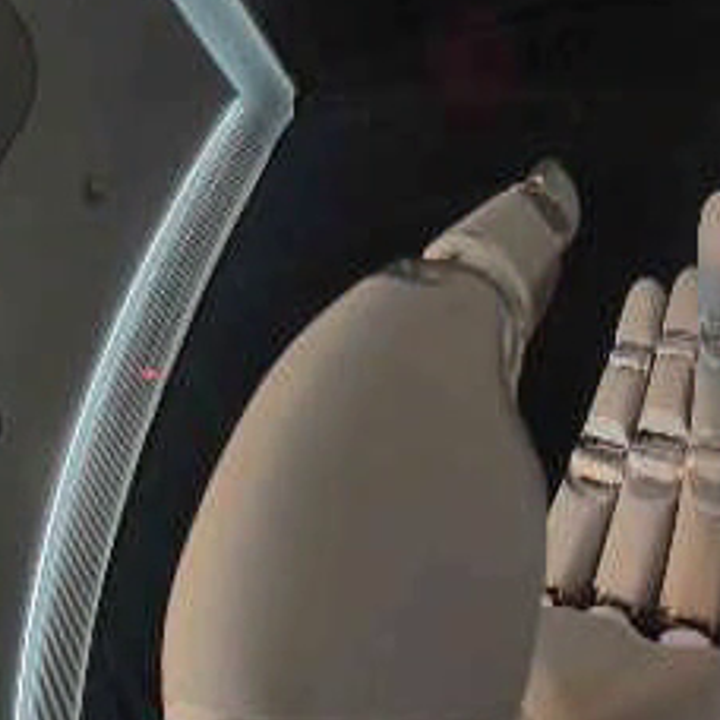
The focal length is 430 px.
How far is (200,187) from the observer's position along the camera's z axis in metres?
1.345

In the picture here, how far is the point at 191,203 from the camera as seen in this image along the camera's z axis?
132.6cm

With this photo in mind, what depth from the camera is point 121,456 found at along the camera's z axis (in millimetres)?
1163

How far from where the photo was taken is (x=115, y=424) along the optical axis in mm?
1162

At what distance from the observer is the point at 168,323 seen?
50.24 inches

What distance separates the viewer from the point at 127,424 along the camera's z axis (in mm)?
1181

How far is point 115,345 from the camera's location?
1.175 meters
